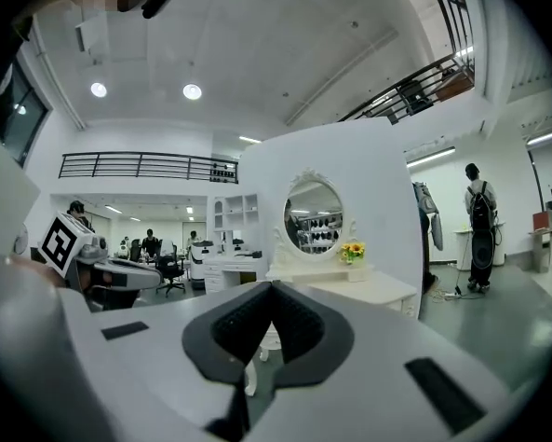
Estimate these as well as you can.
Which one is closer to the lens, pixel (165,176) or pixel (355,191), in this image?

pixel (355,191)

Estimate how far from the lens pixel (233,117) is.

~14.0ft

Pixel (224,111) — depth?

~13.2ft

